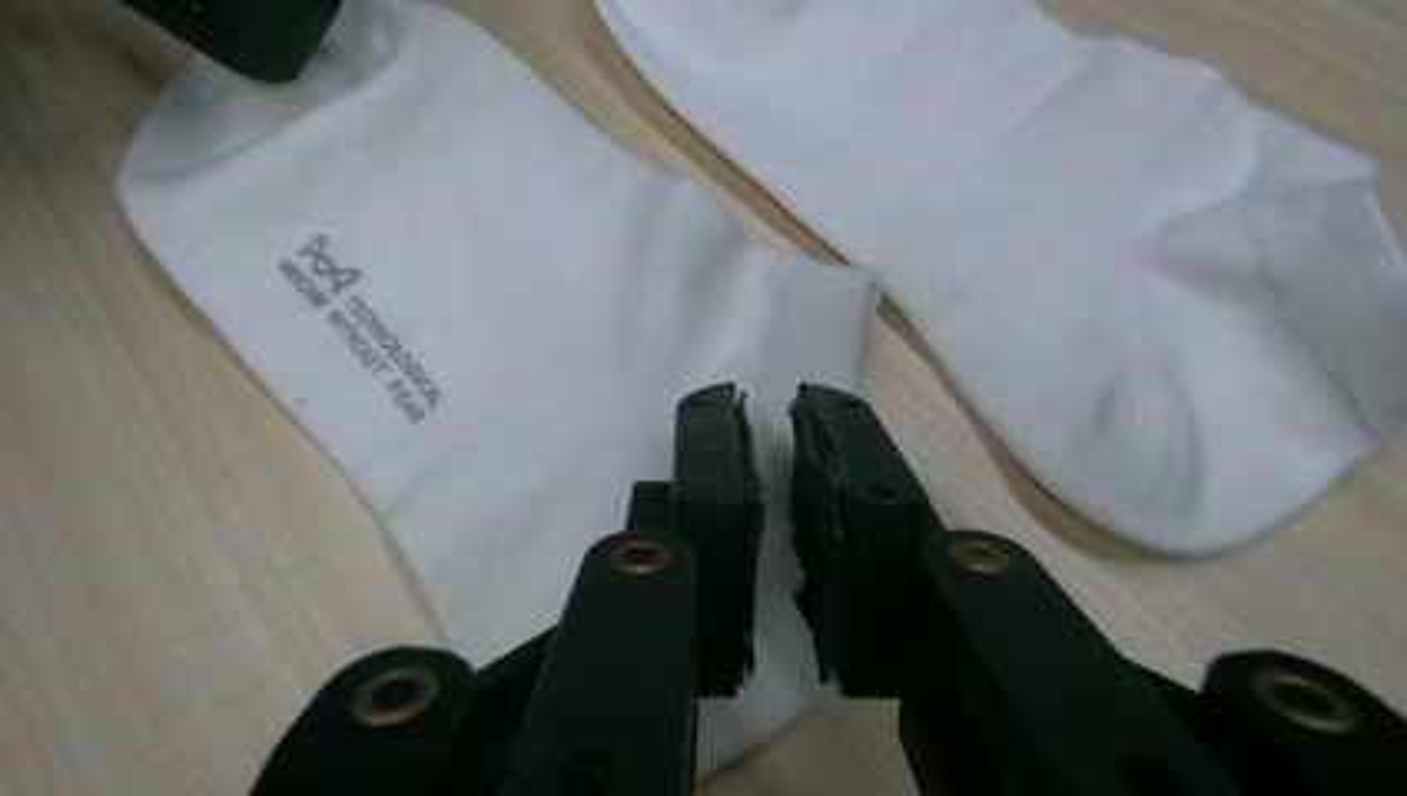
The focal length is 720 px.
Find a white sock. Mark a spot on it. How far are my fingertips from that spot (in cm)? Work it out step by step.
Where the fingertips would meet: at (759, 439), depth ~ 11.2 cm
White sock: at (476, 290), depth ~ 13.8 cm
Ahead = object depth - fingertip depth = 13.8 - 11.2 = 2.6 cm
Right of the fingertips ~ -5.2 cm
Down from the fingertips ~ -2.7 cm
Distance = sqrt(ahead**2 + right**2 + down**2) = sqrt(2.6**2 + (-5.2)**2 + (-2.7)**2) = 6.4 cm
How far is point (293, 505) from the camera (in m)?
0.12
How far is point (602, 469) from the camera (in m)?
0.12
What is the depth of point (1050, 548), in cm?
11.4
